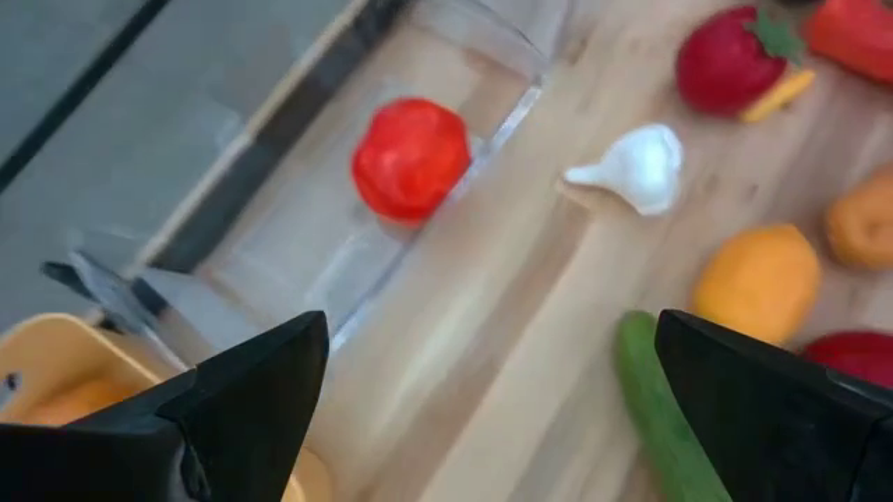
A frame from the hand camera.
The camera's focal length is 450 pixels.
**Question:** To tow the red pepper seen at [851, 23] over to the white garlic, which way should the robot drag it, left or right?
A: right
B: left
**Answer:** B

**Question:** Does the white garlic sit sideways between the red tomato seen at [410, 155] and the image's left edge?
A: yes
B: no
**Answer:** B

**Question:** Which side of centre would the orange-yellow fruit seen at [761, 278] appear on in a copy of this photo wrongly mirrored left-to-right once, left or right?
A: right
B: left
**Answer:** B

**Question:** In the camera image, is it false that the orange-yellow fruit seen at [761, 278] isn't on the red tomato seen at [410, 155]'s left?
A: yes
B: no
**Answer:** B

